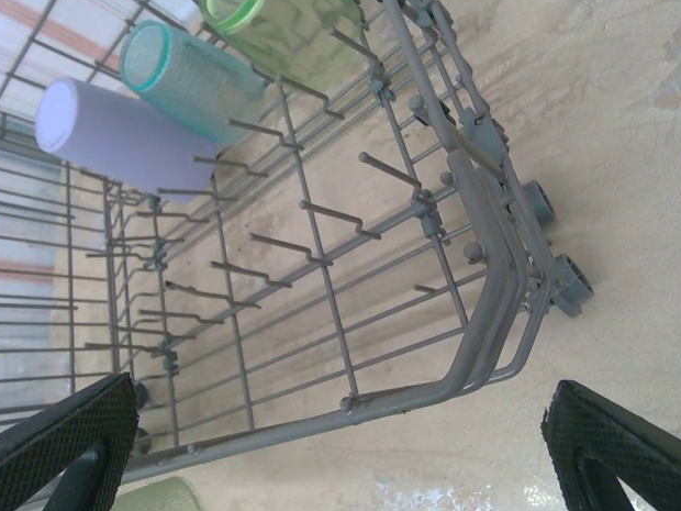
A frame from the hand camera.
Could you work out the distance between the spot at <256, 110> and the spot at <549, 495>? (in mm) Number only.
354
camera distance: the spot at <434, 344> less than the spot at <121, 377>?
no
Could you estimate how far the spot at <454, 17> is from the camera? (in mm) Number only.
323
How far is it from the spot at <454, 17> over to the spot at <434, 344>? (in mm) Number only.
242
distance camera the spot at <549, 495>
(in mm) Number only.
237
